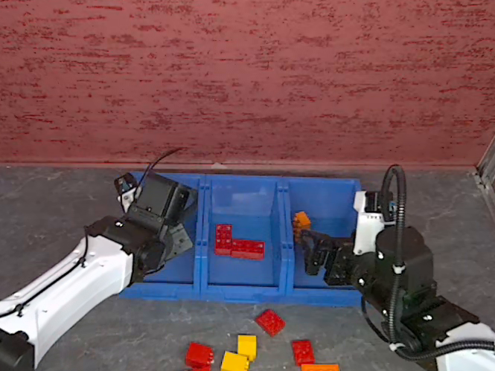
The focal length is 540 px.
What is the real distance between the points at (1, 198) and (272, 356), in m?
0.683
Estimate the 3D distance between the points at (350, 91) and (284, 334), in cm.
51.1
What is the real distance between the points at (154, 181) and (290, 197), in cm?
39.8
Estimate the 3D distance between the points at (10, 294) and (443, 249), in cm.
86.7
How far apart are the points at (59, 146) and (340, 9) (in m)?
0.674
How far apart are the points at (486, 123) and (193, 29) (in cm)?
67.4
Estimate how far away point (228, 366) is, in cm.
91.2
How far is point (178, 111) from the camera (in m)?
1.147
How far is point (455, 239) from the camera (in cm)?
111.0
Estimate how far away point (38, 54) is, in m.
1.044
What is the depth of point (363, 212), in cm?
76.0
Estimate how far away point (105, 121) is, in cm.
117.0
